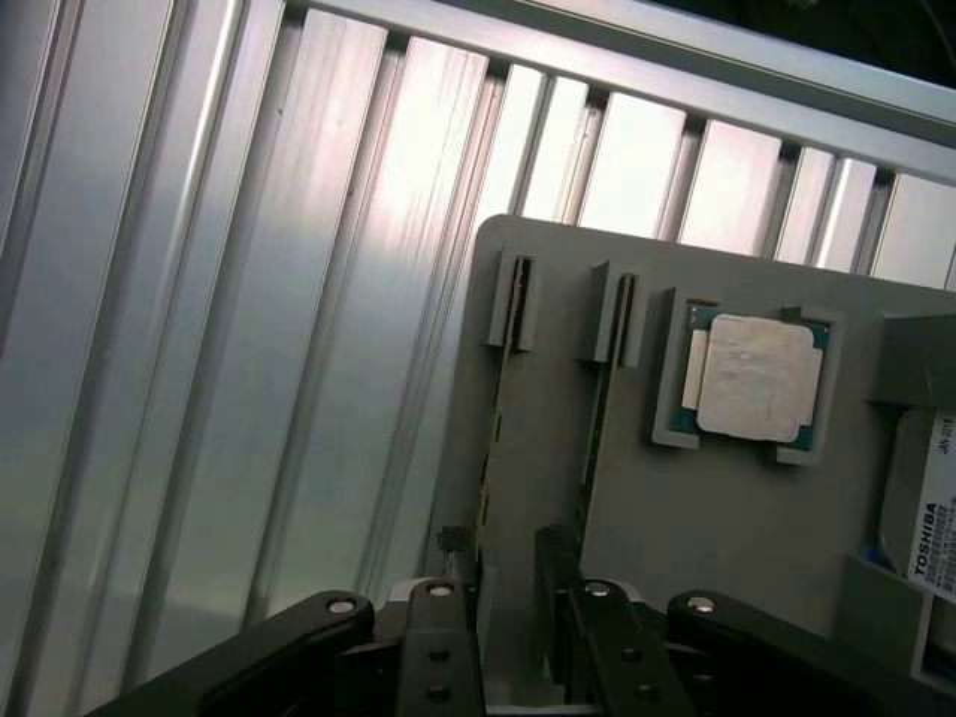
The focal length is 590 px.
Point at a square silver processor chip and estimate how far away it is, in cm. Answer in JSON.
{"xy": [753, 375], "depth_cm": 21.0}
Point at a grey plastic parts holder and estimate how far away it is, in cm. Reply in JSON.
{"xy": [717, 523], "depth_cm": 22.4}
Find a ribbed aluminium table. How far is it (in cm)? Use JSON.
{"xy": [226, 372], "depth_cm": 22.4}
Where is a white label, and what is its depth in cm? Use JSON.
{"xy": [931, 523], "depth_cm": 19.7}
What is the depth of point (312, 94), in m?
0.223
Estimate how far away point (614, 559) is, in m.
0.222
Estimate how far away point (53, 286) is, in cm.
22.0
